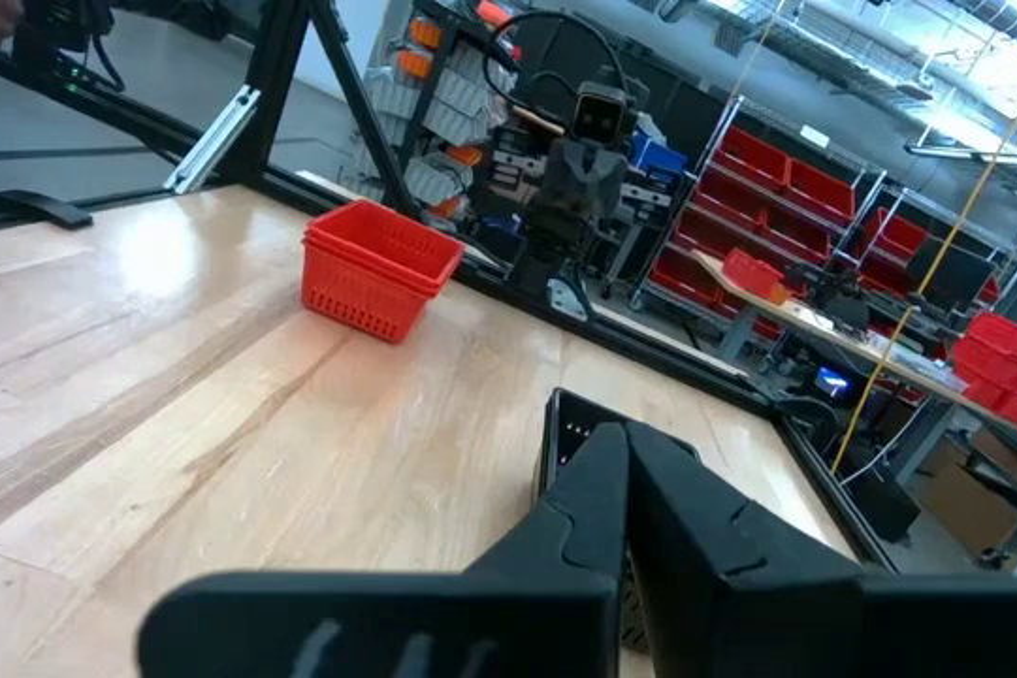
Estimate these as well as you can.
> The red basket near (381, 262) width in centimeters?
10.4 cm
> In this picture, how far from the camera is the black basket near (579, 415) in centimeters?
41.8 cm
